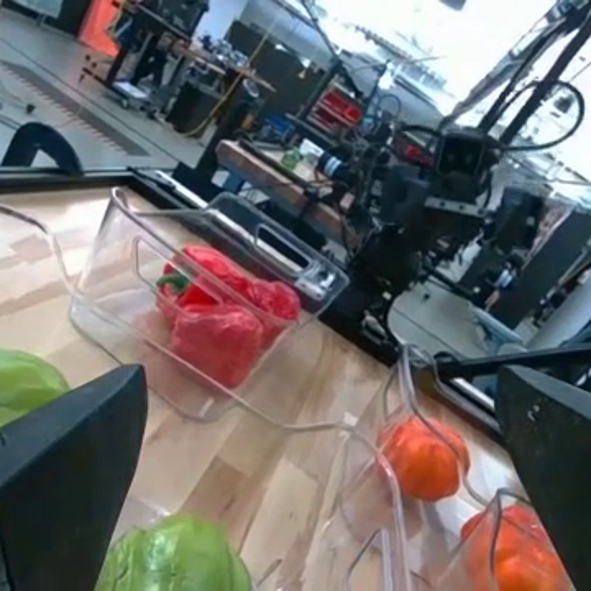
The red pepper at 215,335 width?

75 mm

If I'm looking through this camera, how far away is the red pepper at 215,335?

419 mm

